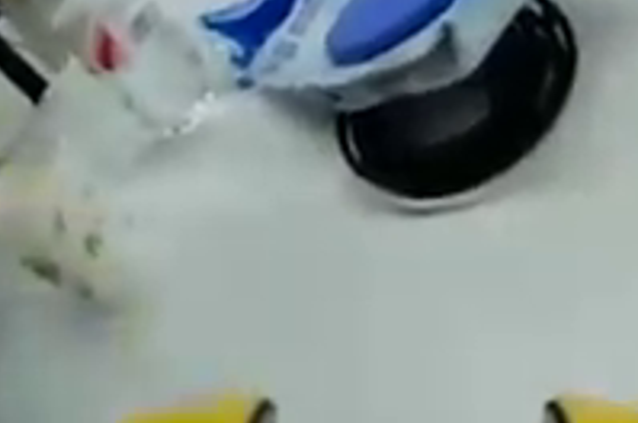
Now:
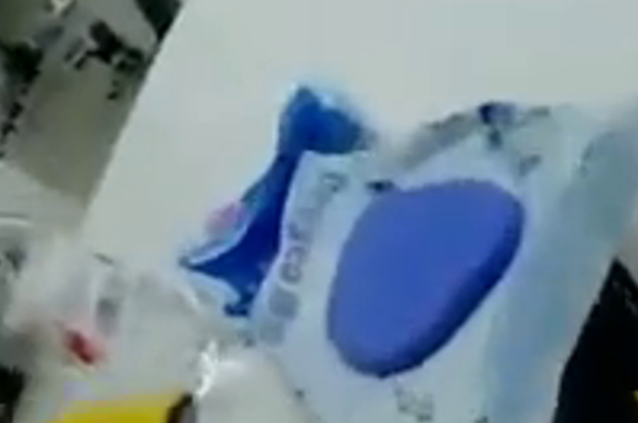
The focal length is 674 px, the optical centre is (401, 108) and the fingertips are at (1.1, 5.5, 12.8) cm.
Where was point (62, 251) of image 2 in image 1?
out of view
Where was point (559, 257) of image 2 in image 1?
out of view
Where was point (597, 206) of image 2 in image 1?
out of view
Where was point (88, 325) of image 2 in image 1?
[121, 30]
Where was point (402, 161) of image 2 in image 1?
out of view
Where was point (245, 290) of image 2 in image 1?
[249, 48]
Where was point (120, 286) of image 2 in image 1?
[154, 14]
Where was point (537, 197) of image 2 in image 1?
out of view
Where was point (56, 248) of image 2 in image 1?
out of view
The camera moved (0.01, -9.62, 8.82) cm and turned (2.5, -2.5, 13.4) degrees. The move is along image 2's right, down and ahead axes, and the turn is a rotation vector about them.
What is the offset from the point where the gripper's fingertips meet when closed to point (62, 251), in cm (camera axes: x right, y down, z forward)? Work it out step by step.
Same point in image 1: out of view, so can't triangulate
Estimated depth: about 29.7 cm
Right of the camera: about -16.7 cm
Down from the camera: about 7.1 cm
Offset = (right, down, depth) - fingertips = (-16.7, 7.1, 29.7) - (1.1, 5.5, 12.8) = (-17.8, 1.6, 16.9) cm
Between the fingers? no
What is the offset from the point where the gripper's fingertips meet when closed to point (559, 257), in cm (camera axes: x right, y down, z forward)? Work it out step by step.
Same point in image 1: out of view, so can't triangulate
Estimated depth: about 16.1 cm
Right of the camera: about 3.9 cm
Down from the camera: about 3.7 cm
Offset = (right, down, depth) - fingertips = (3.9, 3.7, 16.1) - (1.1, 5.5, 12.8) = (2.8, -1.8, 3.3) cm
Between the fingers? no
